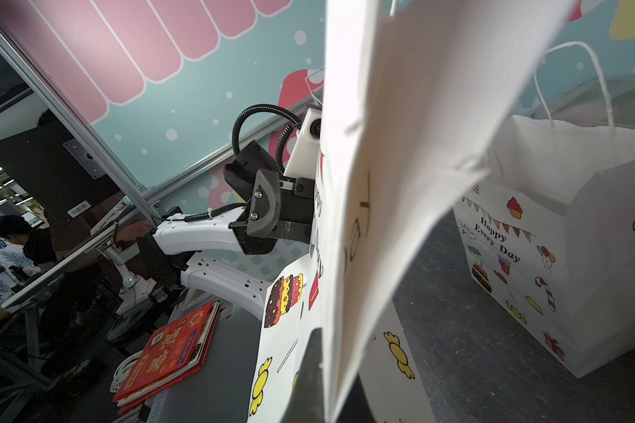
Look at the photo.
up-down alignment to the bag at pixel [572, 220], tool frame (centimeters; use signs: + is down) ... 4.4
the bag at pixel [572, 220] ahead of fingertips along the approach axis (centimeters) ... 16.5
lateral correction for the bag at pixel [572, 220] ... right
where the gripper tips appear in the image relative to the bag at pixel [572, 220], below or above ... below
